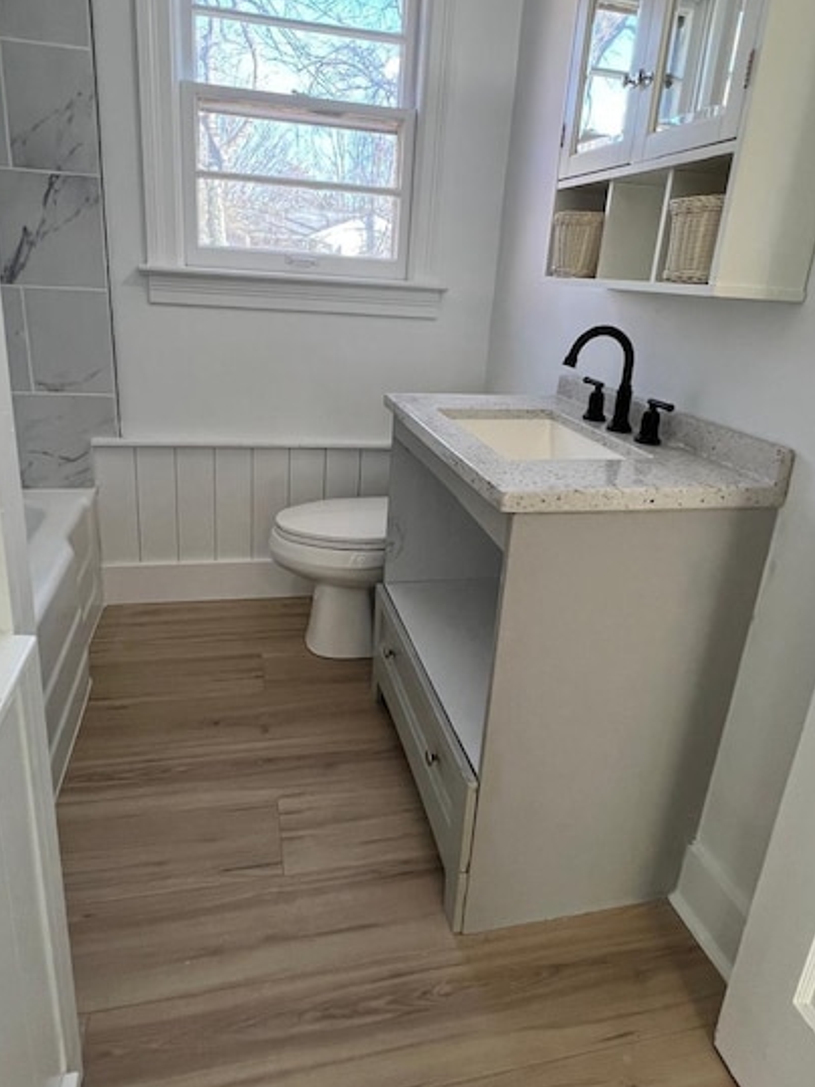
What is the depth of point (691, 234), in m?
1.203
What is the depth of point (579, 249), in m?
1.654
